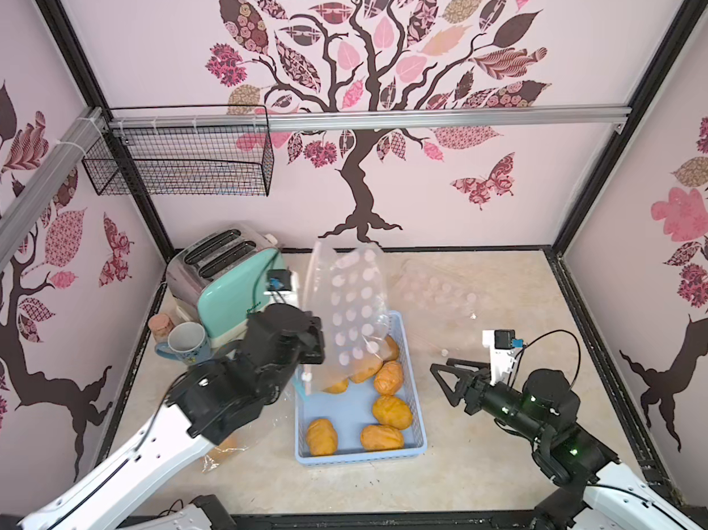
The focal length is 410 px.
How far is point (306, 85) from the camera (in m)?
0.904
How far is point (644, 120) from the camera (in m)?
0.929
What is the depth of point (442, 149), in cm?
104.6
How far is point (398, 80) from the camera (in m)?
0.901
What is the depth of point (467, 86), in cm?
91.2
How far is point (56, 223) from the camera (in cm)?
79.9
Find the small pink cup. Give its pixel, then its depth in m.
(160, 324), 0.927 m
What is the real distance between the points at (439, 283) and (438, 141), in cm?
37.0
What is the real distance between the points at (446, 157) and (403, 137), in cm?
13.1
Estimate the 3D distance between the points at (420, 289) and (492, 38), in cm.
59.4
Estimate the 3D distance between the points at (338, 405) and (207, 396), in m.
0.498
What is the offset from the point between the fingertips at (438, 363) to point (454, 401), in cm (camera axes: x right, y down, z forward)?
1.0, 5.0, -7.5
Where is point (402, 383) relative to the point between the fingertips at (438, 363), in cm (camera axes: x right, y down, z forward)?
-4.1, 8.0, 19.0
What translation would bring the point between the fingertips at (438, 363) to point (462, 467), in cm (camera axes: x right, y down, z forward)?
6.9, 23.2, 9.3
